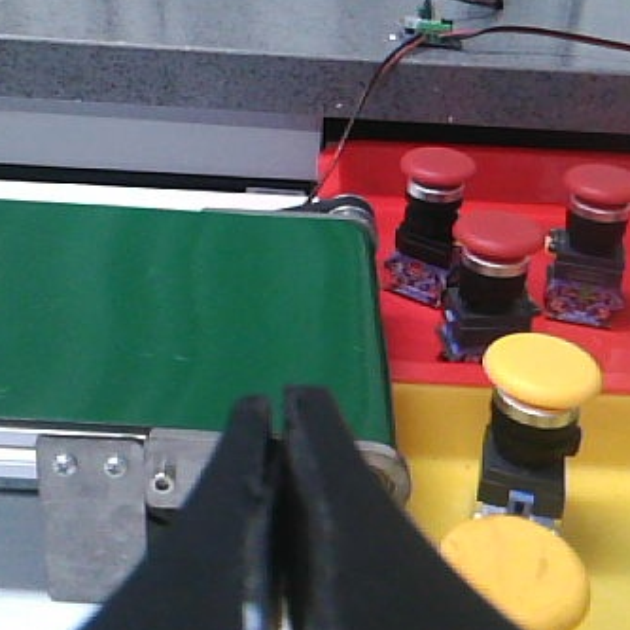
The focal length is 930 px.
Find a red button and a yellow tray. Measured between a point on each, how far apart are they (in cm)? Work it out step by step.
Red button: pixel (490, 233), depth: about 39.3 cm
Yellow tray: pixel (629, 473), depth: about 37.8 cm
Difference across the image: about 10.9 cm
Depth difference = 39.3 - 37.8 = 1.5 cm
Distance = sqrt(difference across the image^2 + depth difference^2) = sqrt(10.9^2 + 1.5^2) = 11.0 cm
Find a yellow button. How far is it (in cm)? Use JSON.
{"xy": [515, 562], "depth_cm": 23.9}
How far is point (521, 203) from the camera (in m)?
0.597
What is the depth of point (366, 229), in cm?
41.5
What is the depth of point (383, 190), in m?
0.599
